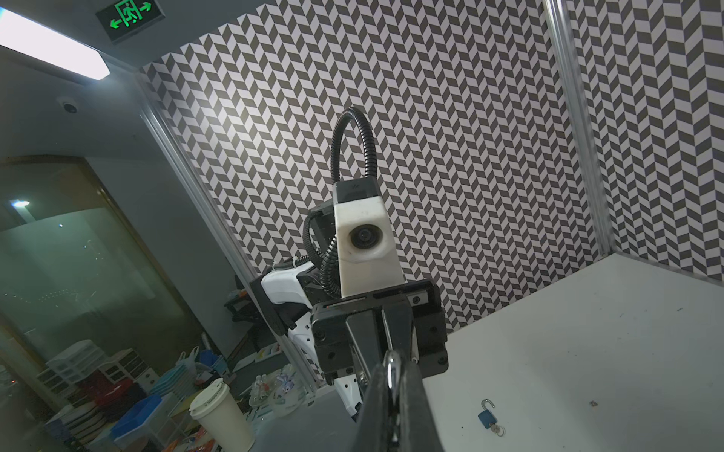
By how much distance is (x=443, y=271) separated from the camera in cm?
75.6

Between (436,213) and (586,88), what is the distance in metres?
0.472

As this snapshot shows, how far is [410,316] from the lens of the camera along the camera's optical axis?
15.9 cm

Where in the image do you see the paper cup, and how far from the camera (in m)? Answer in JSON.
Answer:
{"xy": [222, 419], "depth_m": 0.640}

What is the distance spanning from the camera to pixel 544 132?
2.291ft

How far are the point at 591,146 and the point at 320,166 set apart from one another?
2.395 ft

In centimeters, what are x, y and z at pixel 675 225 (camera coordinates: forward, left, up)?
(56.8, -64.9, 3.4)

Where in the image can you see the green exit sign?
[128,16]

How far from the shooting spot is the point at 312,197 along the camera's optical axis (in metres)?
0.679

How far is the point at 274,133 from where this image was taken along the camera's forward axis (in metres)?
0.635

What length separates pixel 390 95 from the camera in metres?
0.641

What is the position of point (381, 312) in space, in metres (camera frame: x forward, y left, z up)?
(0.166, 0.005, -0.046)

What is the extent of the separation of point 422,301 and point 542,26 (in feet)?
2.617

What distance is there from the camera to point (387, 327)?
15.5 centimetres

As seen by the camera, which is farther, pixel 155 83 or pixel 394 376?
pixel 155 83

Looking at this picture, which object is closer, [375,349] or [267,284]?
[375,349]

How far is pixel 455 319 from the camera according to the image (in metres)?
0.793

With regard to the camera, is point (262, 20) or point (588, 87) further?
point (588, 87)

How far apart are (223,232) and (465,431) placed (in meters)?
0.713
